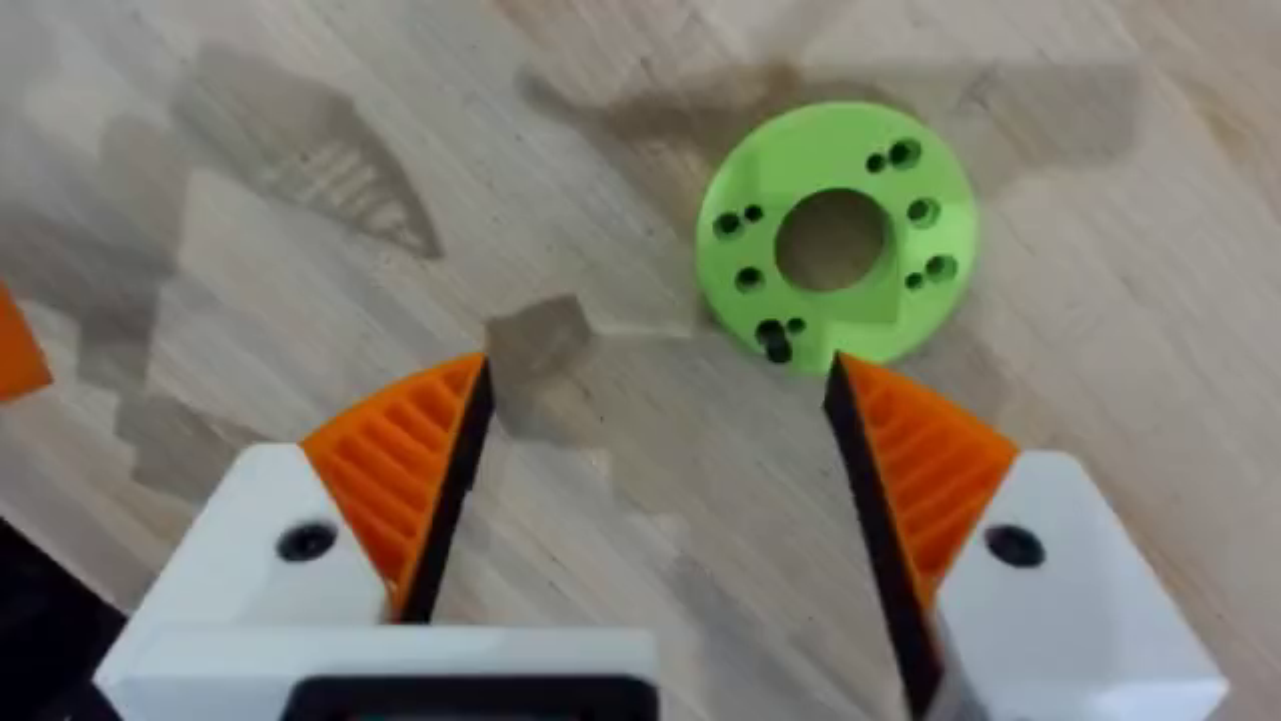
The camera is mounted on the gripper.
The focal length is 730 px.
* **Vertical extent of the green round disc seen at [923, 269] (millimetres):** 22
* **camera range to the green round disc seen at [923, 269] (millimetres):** 239
